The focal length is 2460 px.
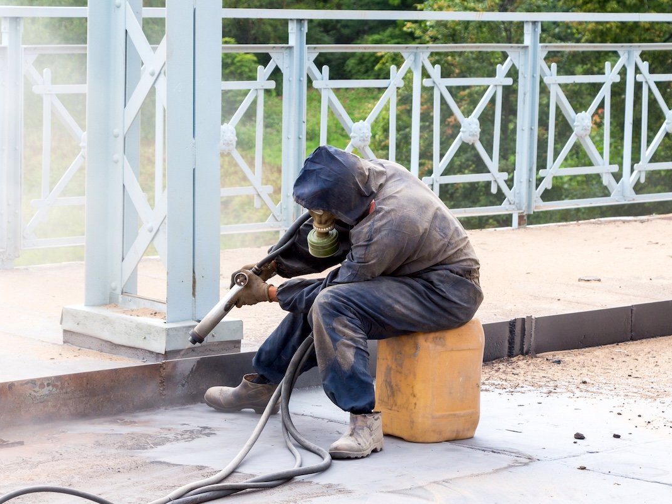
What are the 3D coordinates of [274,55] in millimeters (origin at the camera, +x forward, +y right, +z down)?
(18003, -453, -1443)

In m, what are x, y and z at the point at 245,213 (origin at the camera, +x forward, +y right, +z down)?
(37.01, -1.37, -0.58)

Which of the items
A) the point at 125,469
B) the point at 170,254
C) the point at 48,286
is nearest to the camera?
the point at 125,469

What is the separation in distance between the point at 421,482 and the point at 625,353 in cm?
523

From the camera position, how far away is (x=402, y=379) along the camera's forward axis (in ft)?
33.1

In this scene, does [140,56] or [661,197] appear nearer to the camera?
[140,56]

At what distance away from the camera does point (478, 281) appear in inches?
400

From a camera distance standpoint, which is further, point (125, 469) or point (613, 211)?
point (613, 211)

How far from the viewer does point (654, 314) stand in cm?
1478

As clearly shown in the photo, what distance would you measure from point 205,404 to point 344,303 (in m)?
1.79

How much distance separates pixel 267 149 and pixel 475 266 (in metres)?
35.6

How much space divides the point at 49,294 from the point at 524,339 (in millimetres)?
2937

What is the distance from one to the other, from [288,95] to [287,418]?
27.9 ft

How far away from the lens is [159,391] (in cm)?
1115

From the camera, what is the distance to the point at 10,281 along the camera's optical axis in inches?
608

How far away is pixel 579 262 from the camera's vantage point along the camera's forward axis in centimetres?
1797

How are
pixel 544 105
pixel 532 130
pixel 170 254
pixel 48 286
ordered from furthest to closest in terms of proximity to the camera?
pixel 544 105 → pixel 532 130 → pixel 48 286 → pixel 170 254

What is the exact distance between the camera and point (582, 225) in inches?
867

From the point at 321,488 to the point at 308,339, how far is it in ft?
5.29

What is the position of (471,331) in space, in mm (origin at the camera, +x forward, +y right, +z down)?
(10208, 563, 329)

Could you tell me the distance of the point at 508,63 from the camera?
2079 cm

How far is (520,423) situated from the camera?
35.4ft

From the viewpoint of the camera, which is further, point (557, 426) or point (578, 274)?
point (578, 274)
